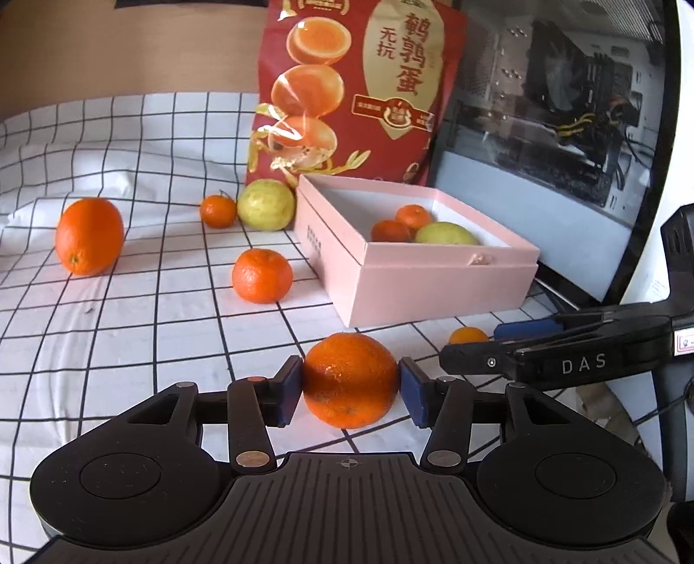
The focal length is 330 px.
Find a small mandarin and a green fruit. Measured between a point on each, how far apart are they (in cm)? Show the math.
Small mandarin: pixel (217, 211), depth ~ 34.3 cm
Green fruit: pixel (265, 211), depth ~ 33.8 cm
Gap in the image plane ~ 5.8 cm
Depth gap = 34.3 - 33.8 = 0.5 cm
Straight-line distance = sqrt(gap in the image plane**2 + depth gap**2) = sqrt(5.8**2 + 0.5**2) = 5.8 cm
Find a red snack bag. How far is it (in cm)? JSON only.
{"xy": [355, 86], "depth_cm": 34.3}
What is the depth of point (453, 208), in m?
0.40
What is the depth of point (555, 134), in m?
0.33
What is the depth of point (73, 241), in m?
0.19
